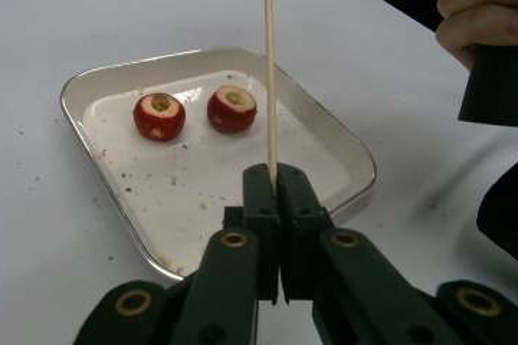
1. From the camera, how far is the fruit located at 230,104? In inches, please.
7.5
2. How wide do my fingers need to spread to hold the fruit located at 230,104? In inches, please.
1.2
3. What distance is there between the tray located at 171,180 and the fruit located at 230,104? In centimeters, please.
5.9
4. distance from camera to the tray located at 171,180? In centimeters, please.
16.9
